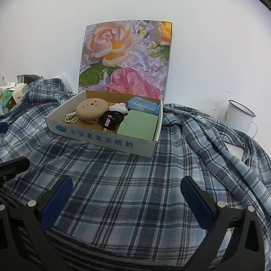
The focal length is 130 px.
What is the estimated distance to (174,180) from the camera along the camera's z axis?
0.18 metres

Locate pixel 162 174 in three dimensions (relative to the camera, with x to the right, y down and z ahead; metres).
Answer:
(0.043, 0.061, 0.193)

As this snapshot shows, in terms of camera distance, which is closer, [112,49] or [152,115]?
[152,115]

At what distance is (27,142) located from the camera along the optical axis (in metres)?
0.19

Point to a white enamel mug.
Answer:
(239, 117)

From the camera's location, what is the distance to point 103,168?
193 mm

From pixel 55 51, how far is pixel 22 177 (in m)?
0.53

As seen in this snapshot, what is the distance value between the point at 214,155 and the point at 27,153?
0.36 m

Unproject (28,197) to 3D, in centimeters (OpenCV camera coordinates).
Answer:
(-15.6, 9.1, 12.1)

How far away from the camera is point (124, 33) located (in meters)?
0.30

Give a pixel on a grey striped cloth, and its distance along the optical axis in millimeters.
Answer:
(105,248), 95 millimeters

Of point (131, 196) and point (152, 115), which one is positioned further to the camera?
point (152, 115)

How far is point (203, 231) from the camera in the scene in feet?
0.36

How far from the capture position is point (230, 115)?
11.69 inches

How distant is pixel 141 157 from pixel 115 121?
10.0 cm

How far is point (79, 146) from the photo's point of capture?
0.735ft

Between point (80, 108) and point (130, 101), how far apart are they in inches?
4.83

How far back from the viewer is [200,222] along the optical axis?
6.4 cm

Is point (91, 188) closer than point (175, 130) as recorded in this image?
Yes
